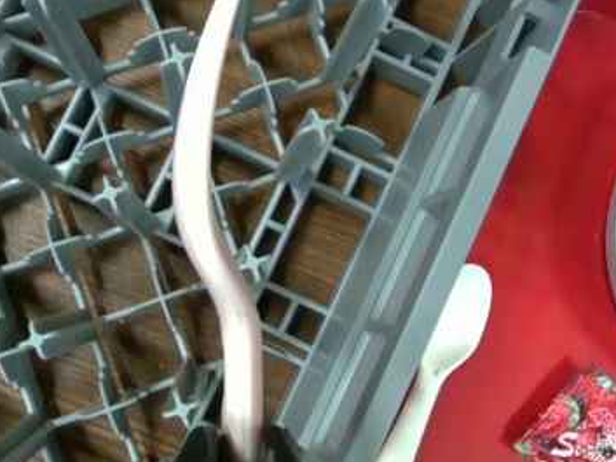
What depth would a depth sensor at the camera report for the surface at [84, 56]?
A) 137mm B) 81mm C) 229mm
C
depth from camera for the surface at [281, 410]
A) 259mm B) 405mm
A
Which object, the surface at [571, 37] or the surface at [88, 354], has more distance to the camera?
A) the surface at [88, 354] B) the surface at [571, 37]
B
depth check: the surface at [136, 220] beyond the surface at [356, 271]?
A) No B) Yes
A
